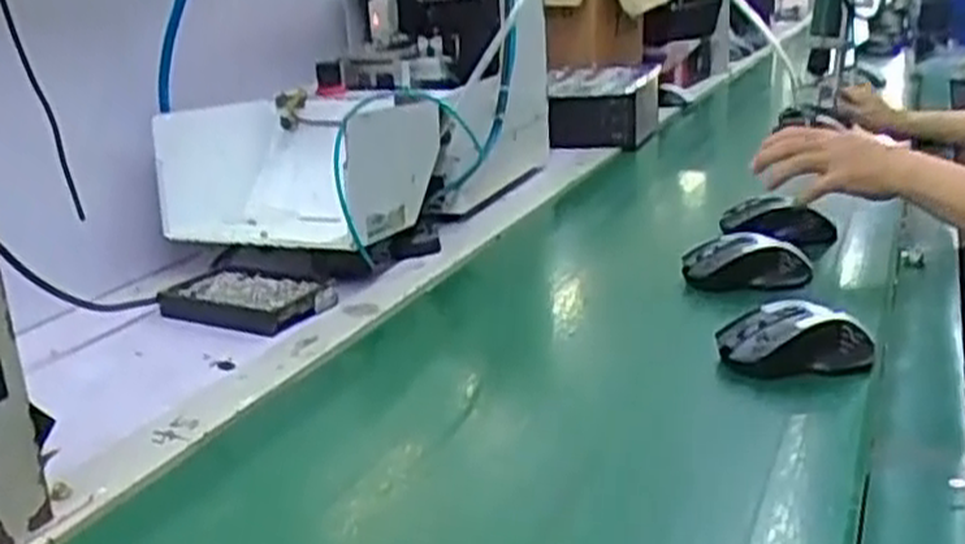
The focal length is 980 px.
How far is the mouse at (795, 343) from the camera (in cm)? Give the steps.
Edges: (715, 342), (870, 335)
Actual size ≈ 11.2 cm
Apparent size = √((870 - 715)² + (342 - 335)²) = 155 px
Distance = focal length · actual size / apparent size = 980 · 11.2 / 155 = 70.8 cm
